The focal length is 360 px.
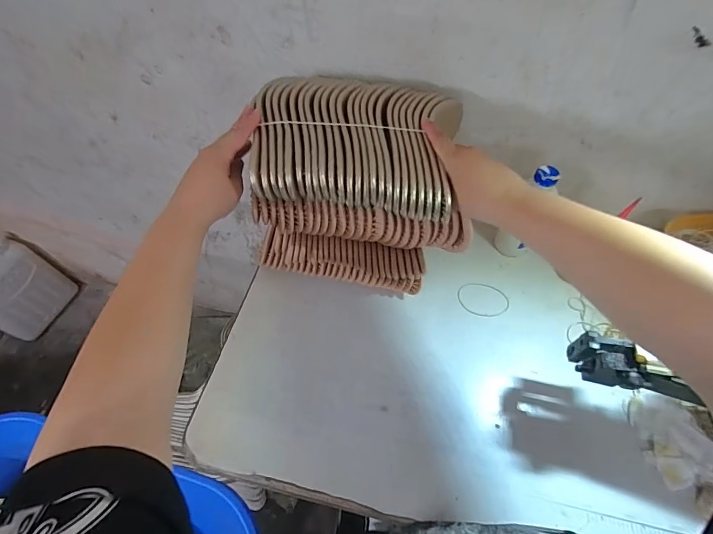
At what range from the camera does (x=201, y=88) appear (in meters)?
0.623

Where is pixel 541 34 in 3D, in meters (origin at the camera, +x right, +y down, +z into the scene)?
(0.229, -0.288, 0.450)

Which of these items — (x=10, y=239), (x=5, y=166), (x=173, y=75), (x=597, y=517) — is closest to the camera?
(x=597, y=517)

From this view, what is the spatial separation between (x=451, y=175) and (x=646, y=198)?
0.410 meters

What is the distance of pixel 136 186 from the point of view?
0.903m

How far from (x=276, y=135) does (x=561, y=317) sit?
1.653 ft

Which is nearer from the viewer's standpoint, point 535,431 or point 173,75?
point 535,431

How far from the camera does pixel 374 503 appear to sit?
461mm

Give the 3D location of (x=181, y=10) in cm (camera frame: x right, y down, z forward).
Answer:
(-24.6, -36.2, 51.4)

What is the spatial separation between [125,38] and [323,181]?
438 millimetres

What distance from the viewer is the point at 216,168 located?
41.2cm

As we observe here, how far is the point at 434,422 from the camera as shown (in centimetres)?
50.0

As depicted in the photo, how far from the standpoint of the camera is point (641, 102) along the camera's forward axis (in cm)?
49.4

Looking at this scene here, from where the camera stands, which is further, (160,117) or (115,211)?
(115,211)

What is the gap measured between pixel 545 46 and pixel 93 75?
71.5 cm

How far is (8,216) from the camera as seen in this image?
1.154 m

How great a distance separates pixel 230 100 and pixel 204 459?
1.836 feet

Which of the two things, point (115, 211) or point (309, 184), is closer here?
point (309, 184)

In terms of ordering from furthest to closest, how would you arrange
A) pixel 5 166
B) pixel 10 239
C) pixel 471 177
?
pixel 10 239, pixel 5 166, pixel 471 177

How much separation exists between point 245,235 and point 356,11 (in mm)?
656

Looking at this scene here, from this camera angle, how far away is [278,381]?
53.7 centimetres

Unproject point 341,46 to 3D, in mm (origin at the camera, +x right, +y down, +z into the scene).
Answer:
(-21, -309, 510)

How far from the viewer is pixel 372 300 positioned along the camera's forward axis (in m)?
0.609
